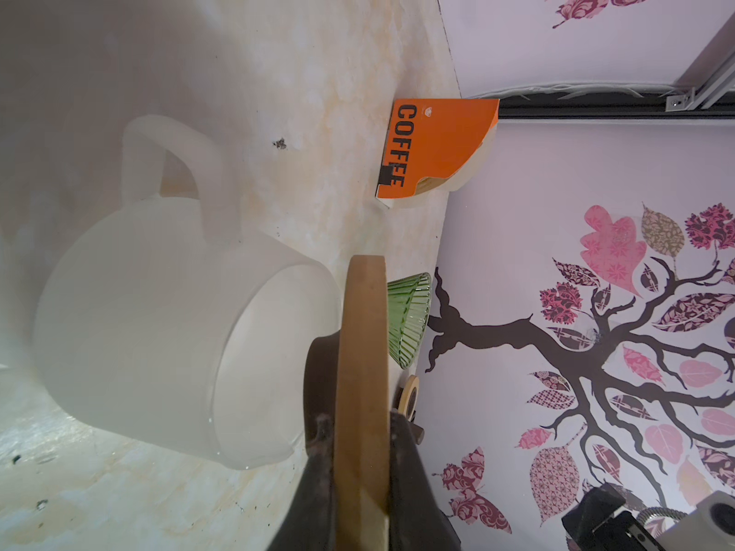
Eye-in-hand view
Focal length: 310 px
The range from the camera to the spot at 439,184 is 0.351 metres.
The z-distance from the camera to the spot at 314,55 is 0.221 metres.
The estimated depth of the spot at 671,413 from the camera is 0.616 metres.
